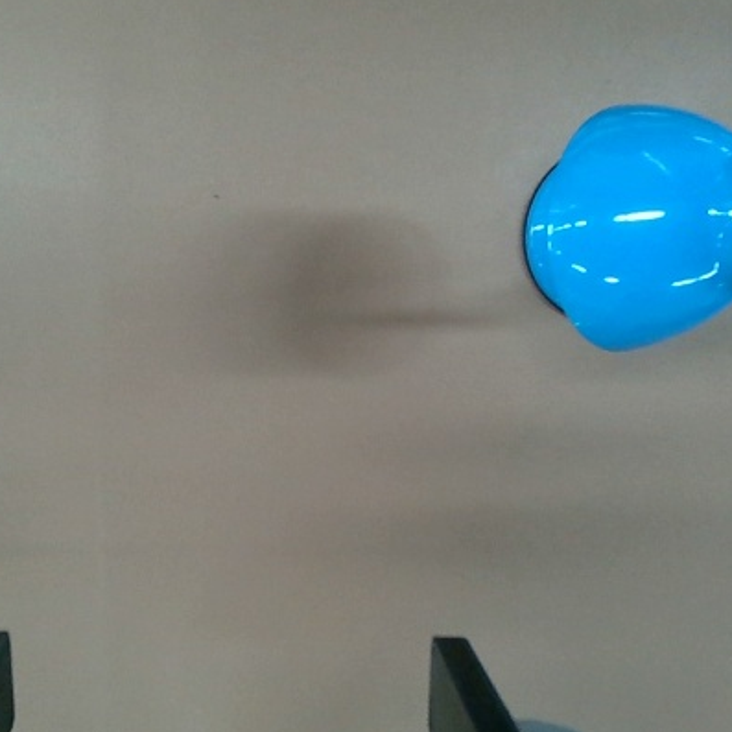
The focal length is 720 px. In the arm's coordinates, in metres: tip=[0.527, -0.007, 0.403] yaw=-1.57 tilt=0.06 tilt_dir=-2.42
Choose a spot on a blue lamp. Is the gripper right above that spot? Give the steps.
Blue lamp: at (657, 224)
Where the gripper would land: (234, 384)
Gap right in the image ~ 0.182 m
Gap up in the image ~ 0.106 m
Image right, in the arm's axes = (cos(yaw), sin(yaw)) = (cos(-1.57), sin(-1.57)) = (0.001, -1.000)
Image up, in the arm's axes = (-sin(yaw), cos(yaw)) = (1.000, 0.001)
Move = gap right * image right + gap up * image up = 0.182 * (0.001, -1.000) + 0.106 * (1.000, 0.001) = (0.106, -0.182) m
New position = tip + move = (0.527, -0.007) + (0.106, -0.182) = (0.633, -0.189) m
Distance to move = sqrt(0.106**2 + (-0.182)**2) = 0.211 m
Lined up (within 0.02 m)? 0.211 >= 0.02, so no
